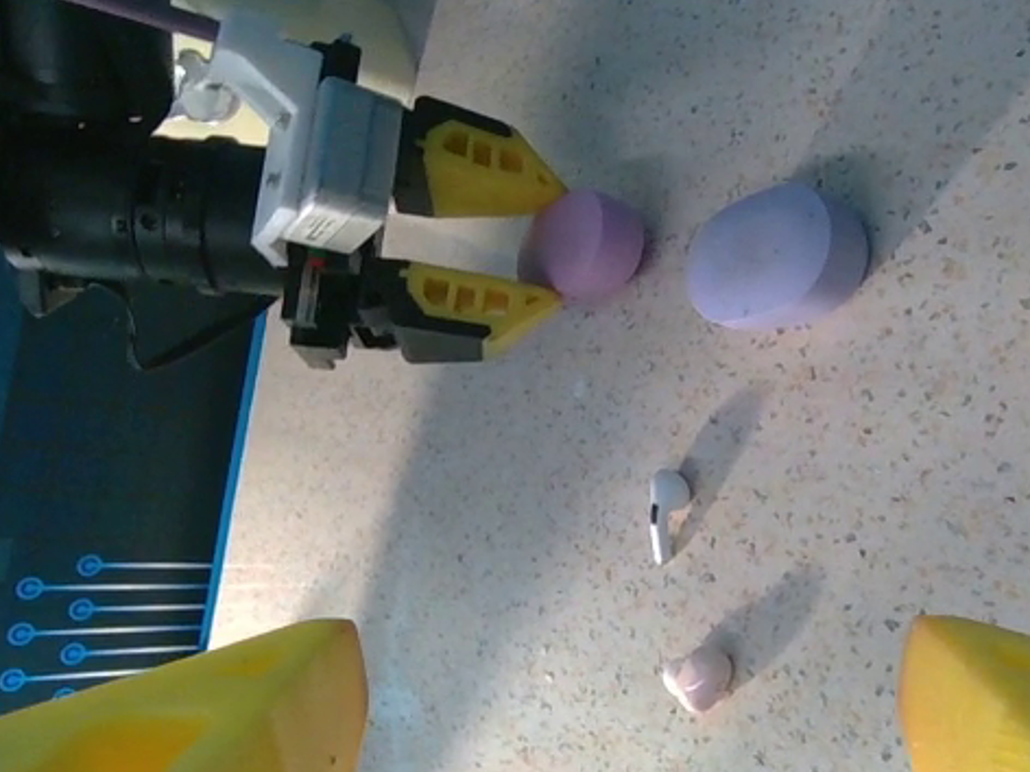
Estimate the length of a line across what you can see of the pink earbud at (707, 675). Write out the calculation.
Actual size ≈ 2.3 cm
Endpoints: (671, 694), (733, 663)
Size in the image = sqrt((733 - 671)^2 + (694 - 663)^2) = 69 px
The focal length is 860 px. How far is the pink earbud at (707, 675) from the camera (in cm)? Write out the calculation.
Depth = focal length * actual size / size in the image = 860 * 2.3 / 69 = 28.7 cm
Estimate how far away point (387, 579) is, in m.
0.474
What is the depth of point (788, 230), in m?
0.254
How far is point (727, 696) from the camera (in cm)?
27.6
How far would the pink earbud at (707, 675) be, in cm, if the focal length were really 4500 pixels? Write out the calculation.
Depth = focal length * actual size / size in the image = 4500 * 2.3 / 69 = 150.0 cm
